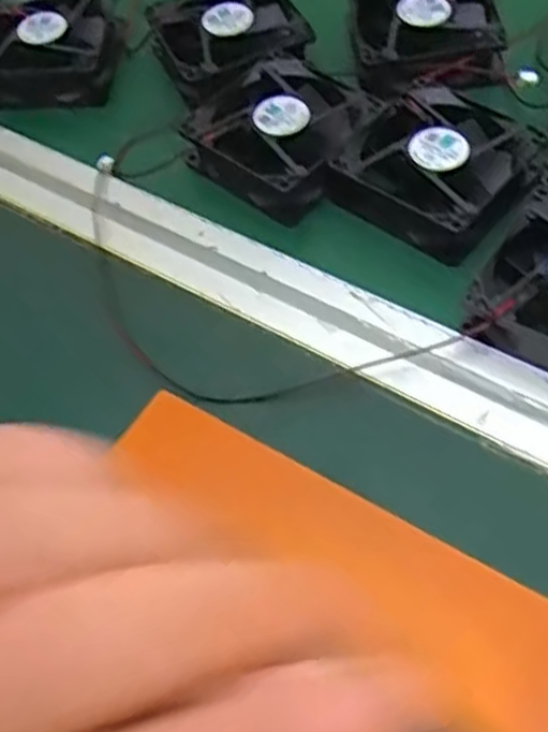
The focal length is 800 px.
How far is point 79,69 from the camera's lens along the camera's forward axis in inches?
18.99

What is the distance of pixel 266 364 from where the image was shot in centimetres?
35.5

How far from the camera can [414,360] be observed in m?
0.354

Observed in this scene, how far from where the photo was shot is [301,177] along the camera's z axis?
0.403 metres

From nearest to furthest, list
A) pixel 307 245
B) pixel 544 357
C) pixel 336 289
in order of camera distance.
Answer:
pixel 544 357
pixel 336 289
pixel 307 245

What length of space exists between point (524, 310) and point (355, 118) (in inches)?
5.80

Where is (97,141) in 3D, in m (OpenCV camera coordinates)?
(-0.110, -0.139, 0.511)

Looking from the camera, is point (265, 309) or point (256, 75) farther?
point (256, 75)

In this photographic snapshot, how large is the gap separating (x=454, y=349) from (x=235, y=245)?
4.98 inches

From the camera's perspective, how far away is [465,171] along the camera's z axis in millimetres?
404

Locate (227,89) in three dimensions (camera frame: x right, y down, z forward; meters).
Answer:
(-0.025, -0.151, 0.454)

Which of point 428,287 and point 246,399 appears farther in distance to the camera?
point 428,287

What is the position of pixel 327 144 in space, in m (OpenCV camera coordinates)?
(0.027, -0.112, 0.419)

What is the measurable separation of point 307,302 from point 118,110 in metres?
0.201

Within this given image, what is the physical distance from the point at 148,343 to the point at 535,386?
0.179 meters

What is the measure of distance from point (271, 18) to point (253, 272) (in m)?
0.180

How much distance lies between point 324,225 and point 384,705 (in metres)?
0.359

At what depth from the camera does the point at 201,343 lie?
0.361 metres

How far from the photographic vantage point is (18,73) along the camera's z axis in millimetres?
487

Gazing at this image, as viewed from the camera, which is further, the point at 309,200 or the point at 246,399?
the point at 309,200

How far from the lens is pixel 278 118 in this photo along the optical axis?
0.430 m

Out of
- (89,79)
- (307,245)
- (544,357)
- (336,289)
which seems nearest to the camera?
(544,357)

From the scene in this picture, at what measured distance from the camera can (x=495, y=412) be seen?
1.127ft
